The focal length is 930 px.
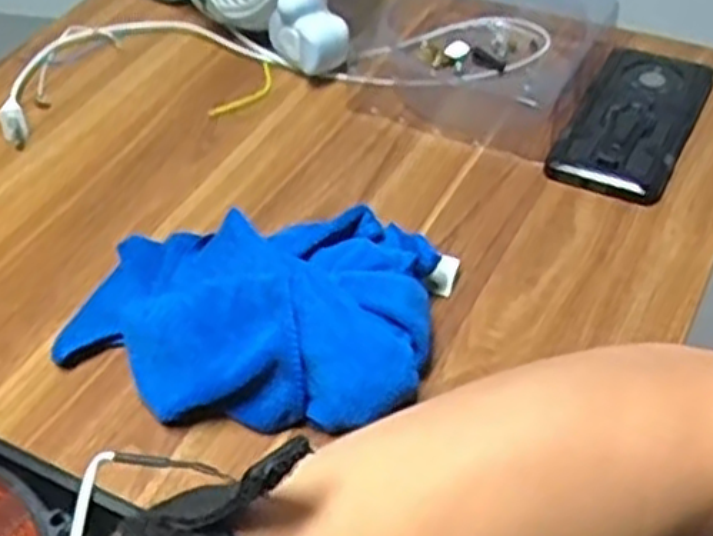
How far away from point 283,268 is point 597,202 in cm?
24.9

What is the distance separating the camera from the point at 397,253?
0.544 metres

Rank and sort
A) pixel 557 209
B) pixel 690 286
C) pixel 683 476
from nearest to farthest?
pixel 683 476 → pixel 690 286 → pixel 557 209

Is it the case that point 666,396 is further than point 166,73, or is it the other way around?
point 166,73

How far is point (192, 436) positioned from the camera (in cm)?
51.5

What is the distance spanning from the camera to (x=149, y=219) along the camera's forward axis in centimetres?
64.9

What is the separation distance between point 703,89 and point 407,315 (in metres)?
0.341

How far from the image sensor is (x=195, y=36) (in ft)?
2.712

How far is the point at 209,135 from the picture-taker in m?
0.720

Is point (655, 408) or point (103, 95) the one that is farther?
point (103, 95)

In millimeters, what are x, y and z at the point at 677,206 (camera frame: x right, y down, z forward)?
(218, -42, 631)

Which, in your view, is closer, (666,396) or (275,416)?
(666,396)

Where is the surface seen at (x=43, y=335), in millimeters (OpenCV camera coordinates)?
(-195, 42, 581)

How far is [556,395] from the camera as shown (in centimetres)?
29.0

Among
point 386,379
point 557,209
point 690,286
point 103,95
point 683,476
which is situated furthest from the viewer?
point 103,95

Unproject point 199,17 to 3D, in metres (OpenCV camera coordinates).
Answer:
(-0.142, -0.226, 0.839)

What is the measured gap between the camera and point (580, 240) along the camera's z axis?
2.026 ft

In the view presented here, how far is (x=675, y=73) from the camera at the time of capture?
720mm

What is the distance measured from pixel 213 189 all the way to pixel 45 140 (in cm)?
15.9

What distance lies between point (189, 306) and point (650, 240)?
0.300 meters

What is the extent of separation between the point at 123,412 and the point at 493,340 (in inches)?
8.59

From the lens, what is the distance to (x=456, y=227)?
2.042 feet

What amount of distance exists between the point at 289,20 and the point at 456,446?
0.545 meters
